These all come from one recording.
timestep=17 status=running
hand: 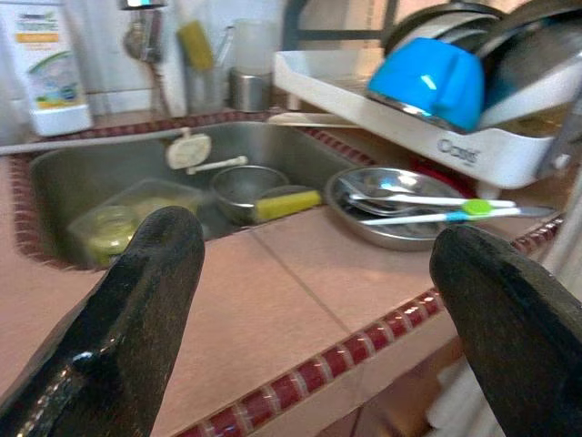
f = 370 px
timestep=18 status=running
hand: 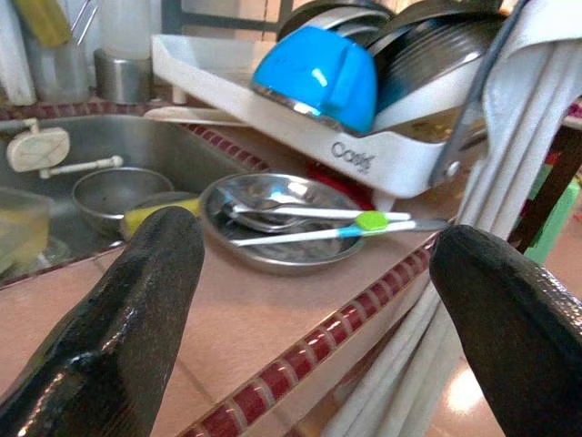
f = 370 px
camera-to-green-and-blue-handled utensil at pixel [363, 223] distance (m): 0.301
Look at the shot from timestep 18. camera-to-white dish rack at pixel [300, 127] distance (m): 0.388
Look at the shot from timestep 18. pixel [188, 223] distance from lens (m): 0.093
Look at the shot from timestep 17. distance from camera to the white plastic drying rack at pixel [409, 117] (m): 0.430
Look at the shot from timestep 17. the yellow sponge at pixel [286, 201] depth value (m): 0.528
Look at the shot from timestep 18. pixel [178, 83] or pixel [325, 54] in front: pixel [325, 54]
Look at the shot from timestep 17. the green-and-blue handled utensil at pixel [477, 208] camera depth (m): 0.339
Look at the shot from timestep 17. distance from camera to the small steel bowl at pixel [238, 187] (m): 0.658
